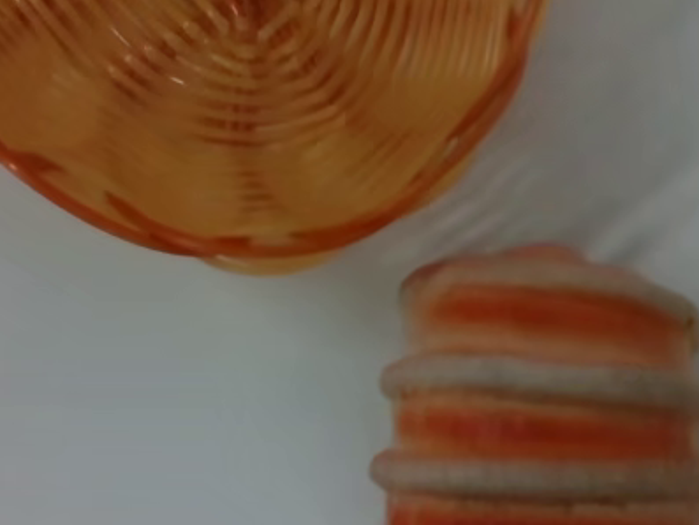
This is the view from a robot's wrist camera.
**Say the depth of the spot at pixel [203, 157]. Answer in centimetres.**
19.9 centimetres

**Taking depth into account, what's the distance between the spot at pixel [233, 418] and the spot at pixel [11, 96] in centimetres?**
7.4 centimetres

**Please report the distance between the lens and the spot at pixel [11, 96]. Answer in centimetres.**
18.8 centimetres

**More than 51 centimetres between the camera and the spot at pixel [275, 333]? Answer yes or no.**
No

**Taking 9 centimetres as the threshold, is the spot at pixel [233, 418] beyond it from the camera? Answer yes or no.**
Yes

